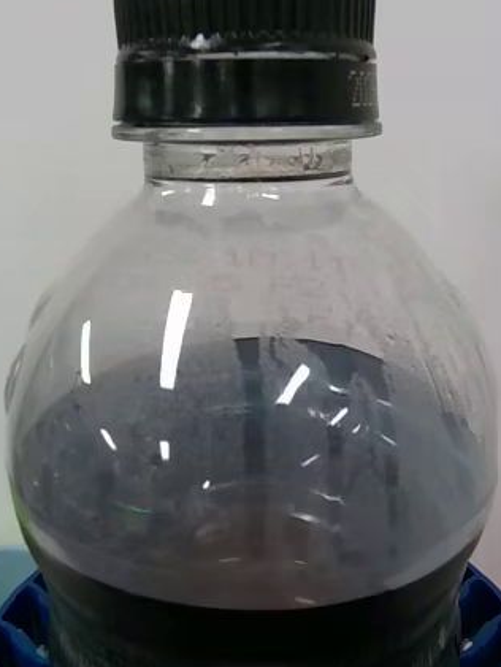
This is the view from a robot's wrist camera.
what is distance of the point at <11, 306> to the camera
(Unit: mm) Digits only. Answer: 320
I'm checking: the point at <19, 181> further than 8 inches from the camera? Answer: Yep.
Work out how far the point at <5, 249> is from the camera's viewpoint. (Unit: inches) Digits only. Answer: 12.1
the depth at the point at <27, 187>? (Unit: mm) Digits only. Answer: 286
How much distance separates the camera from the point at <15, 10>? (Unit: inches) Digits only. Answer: 10.2
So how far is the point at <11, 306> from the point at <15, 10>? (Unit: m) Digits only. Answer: 0.137
